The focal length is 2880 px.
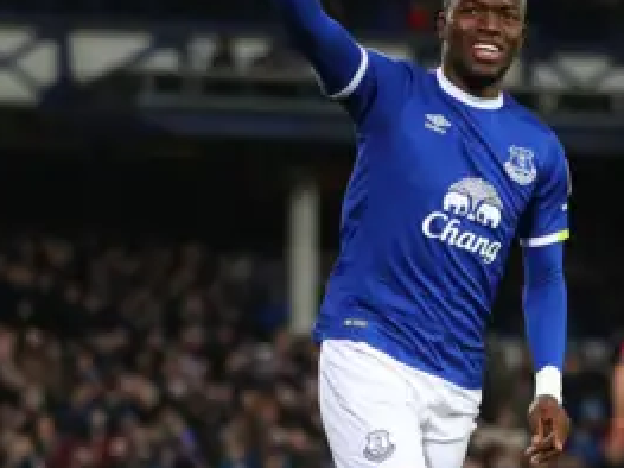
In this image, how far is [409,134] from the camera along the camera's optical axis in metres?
8.60

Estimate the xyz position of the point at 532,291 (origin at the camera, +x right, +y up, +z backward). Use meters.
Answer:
(0.70, -0.18, -9.09)

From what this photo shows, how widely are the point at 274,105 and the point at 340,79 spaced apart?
25.7m

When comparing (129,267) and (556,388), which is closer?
(556,388)

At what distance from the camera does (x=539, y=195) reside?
894 centimetres

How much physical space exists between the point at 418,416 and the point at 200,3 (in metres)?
26.4

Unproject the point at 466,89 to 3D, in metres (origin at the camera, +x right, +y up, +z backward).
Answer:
(0.47, 0.44, -8.79)

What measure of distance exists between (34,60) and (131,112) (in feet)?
5.04

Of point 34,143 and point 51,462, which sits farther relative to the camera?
point 34,143

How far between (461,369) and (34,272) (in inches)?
975

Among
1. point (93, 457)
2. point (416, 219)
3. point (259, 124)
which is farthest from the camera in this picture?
point (259, 124)

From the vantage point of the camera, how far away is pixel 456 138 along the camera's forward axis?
866cm

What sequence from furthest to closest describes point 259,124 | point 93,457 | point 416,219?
point 259,124 → point 93,457 → point 416,219

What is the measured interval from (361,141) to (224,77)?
81.0ft

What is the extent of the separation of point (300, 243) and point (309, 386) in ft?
11.0

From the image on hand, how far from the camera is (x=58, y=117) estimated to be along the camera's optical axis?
115ft

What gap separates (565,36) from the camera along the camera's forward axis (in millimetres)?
35896

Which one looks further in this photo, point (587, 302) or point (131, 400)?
point (587, 302)

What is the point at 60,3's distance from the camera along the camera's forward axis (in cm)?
3416

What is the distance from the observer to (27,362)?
29779mm

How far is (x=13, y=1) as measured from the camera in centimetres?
3405

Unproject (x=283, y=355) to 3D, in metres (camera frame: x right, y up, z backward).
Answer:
(-0.31, -1.32, -31.46)

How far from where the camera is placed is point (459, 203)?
28.3 ft
